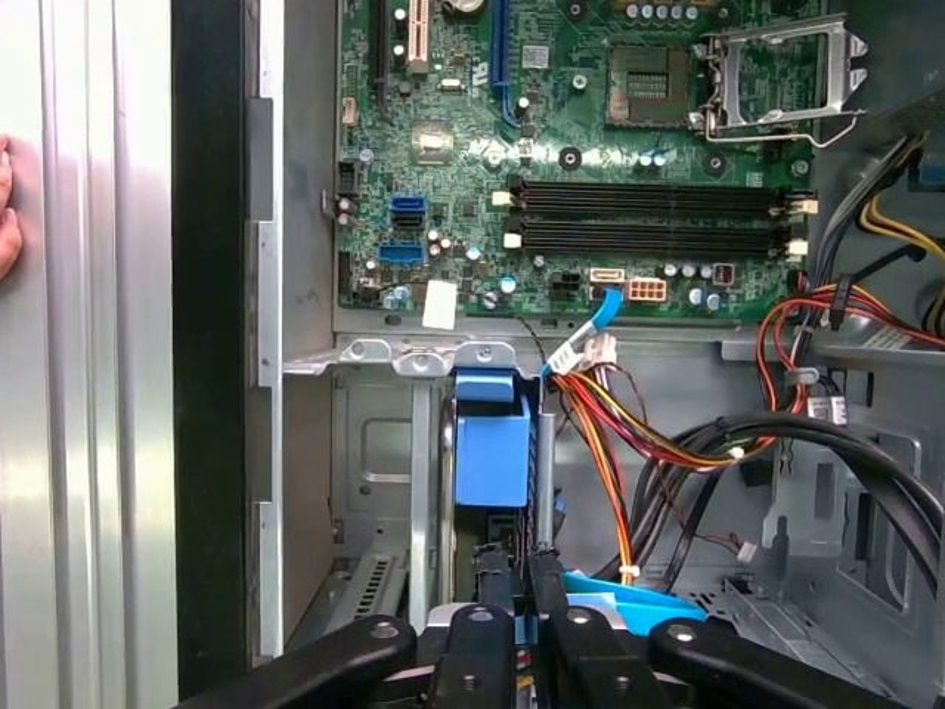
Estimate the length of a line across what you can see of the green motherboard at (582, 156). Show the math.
True span ≈ 24.6 cm
Endpoints: (338, 152), (810, 160)
Apparent span = sqrt((810 - 338)^2 + (160 - 152)^2) = 472 px
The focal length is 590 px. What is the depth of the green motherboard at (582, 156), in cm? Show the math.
Distance = focal length * true span / apparent span = 590 * 24.6 / 472 = 30.8 cm
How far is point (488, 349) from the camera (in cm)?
16.9
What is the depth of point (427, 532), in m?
0.178
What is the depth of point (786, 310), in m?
0.291
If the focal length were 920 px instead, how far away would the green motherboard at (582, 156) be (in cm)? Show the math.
Distance = focal length * true span / apparent span = 920 * 24.6 / 472 = 47.9 cm
